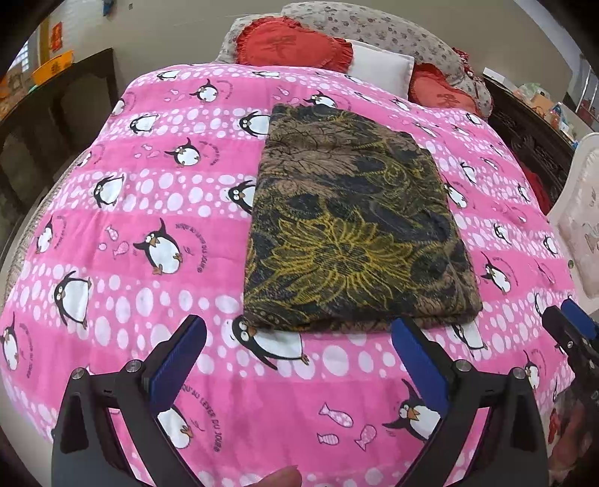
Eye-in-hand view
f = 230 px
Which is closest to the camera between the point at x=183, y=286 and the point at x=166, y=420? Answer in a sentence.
Pretty sure it's the point at x=166, y=420.

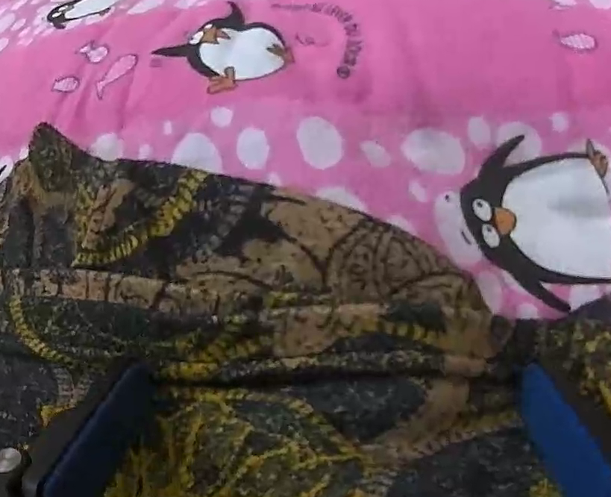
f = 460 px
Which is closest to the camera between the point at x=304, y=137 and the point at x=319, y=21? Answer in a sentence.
Pretty sure it's the point at x=304, y=137.

